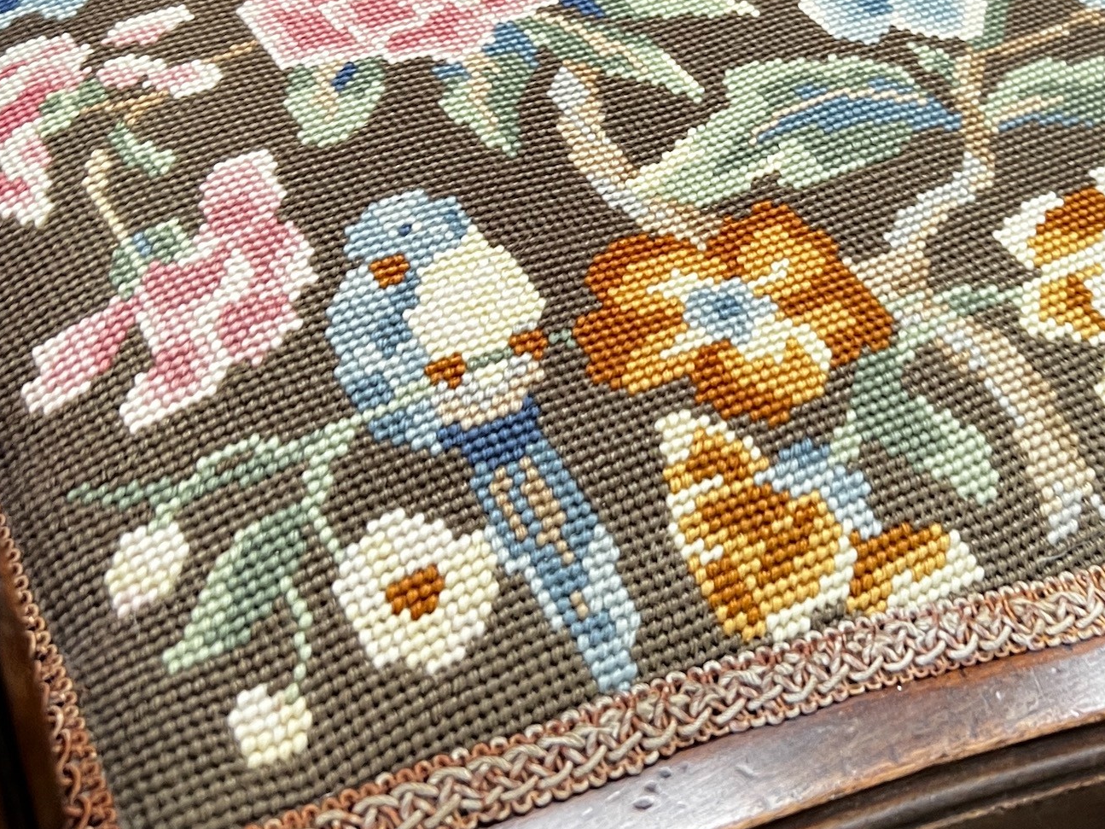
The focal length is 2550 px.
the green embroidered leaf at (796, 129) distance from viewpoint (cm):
76.7
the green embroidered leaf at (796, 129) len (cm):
9.1
